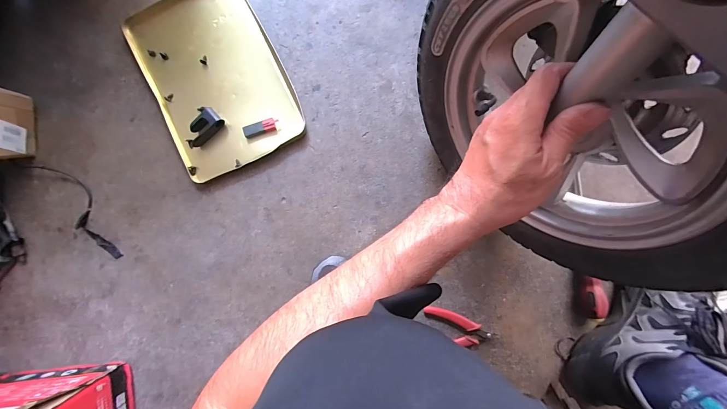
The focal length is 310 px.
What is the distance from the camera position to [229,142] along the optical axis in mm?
519

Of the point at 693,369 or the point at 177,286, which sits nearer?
the point at 693,369

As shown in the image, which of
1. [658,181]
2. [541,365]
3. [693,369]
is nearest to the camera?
[658,181]

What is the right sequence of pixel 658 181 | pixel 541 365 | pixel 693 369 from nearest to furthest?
pixel 658 181 → pixel 693 369 → pixel 541 365

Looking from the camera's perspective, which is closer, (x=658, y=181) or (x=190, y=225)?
(x=658, y=181)

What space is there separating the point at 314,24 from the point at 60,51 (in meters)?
0.440

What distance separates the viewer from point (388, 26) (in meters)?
0.517

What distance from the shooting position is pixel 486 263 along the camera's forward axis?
510 mm

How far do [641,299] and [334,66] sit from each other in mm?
604

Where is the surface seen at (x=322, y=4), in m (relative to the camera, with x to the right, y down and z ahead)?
(-0.069, -0.337, 0.523)

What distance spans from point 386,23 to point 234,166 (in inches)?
13.62

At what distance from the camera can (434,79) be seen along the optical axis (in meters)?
0.386

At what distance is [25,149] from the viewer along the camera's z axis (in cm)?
50.4

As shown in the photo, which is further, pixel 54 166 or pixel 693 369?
pixel 54 166

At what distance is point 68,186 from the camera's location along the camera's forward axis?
1.705ft

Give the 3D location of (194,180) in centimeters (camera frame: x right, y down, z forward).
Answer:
(-27.8, -4.0, 51.2)

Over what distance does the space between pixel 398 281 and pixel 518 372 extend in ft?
1.389

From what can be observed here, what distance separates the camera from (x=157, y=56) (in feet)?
1.720

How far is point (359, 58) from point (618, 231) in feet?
1.422

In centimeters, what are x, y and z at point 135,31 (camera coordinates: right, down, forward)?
(-38.4, -29.1, 52.3)

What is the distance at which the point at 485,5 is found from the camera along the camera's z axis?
0.946 ft

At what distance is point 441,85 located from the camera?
38.6cm

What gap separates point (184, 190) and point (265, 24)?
30.7 centimetres
